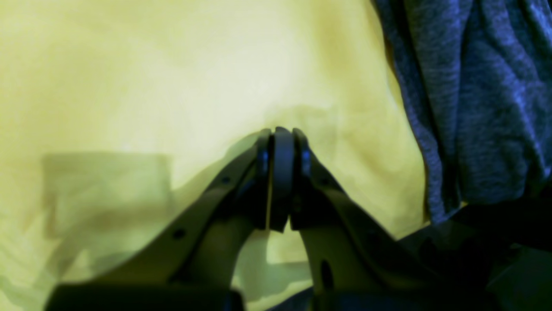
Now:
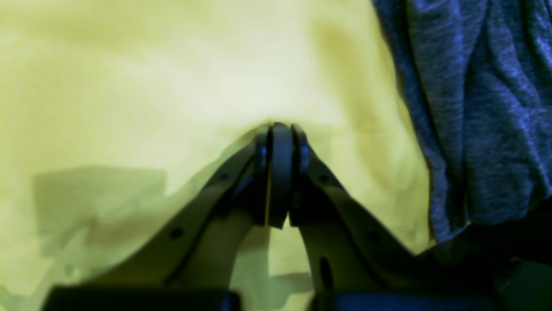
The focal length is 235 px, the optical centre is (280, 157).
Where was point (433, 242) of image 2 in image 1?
[427, 223]
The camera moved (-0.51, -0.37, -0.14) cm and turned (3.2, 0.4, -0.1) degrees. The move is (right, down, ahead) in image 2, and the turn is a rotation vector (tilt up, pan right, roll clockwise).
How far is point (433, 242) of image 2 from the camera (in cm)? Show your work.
Same point in image 1: (427, 223)
Lens distortion: small
With the camera's turn undone = (427, 223) rotated by (-3.2, -0.4, 0.1) degrees = (427, 237)
Parallax in x = 427 - 433 = -6 px, too small to triangulate
Depth by eye ≈ 18.7 cm
